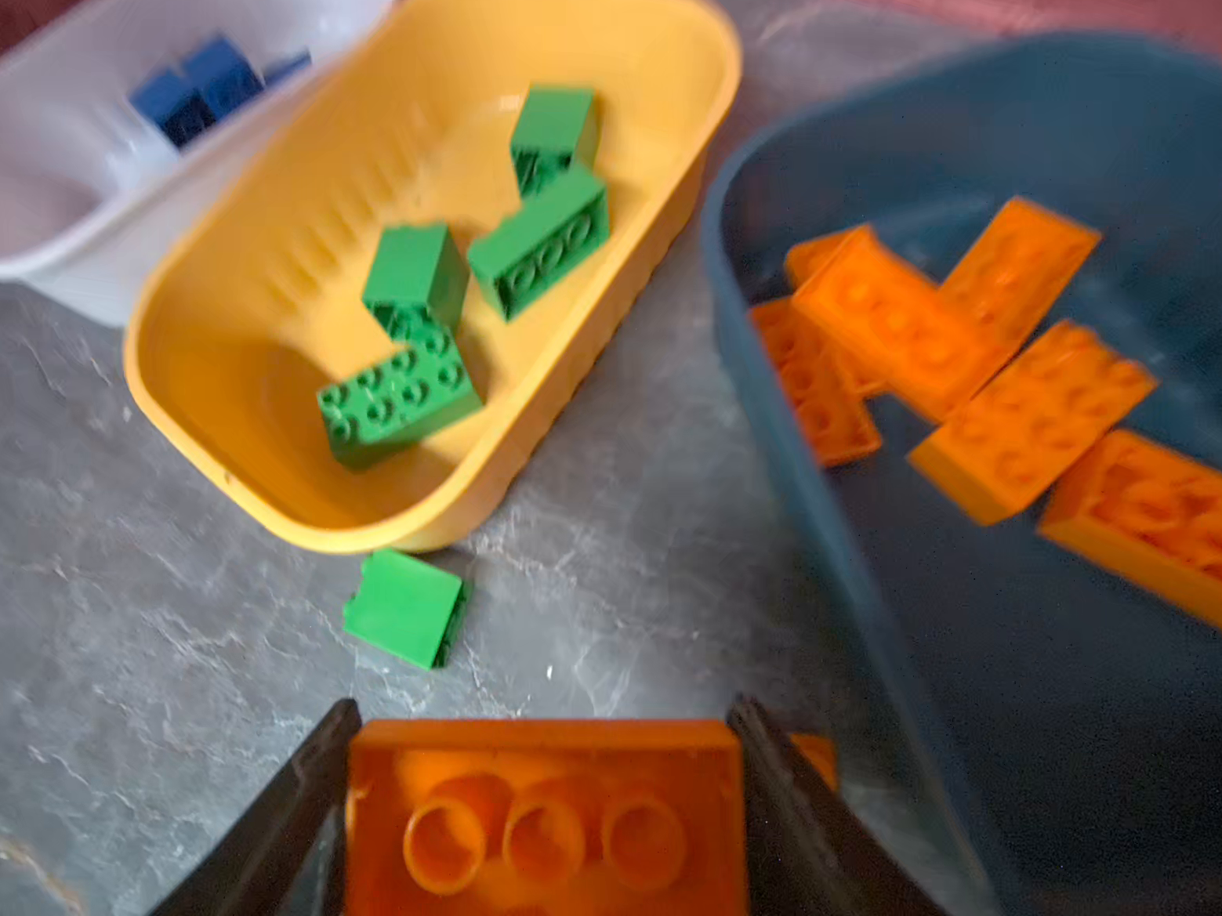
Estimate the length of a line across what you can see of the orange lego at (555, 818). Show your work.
Physical span ≈ 5.9 cm
Endpoints: (346, 818), (744, 818)
Span in the image = 744 - 346 = 398 px
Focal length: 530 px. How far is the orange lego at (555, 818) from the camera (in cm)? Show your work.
Distance from the camera = focal length · physical span / span in the image = 530 · 5.9 / 398 = 7.9 cm
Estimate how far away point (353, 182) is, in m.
0.26
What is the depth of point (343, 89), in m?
0.23
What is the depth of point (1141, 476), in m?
0.16
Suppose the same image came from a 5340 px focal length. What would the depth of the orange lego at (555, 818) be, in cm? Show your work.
Distance from the camera = focal length · physical span / span in the image = 5340 · 5.9 / 398 = 79.2 cm
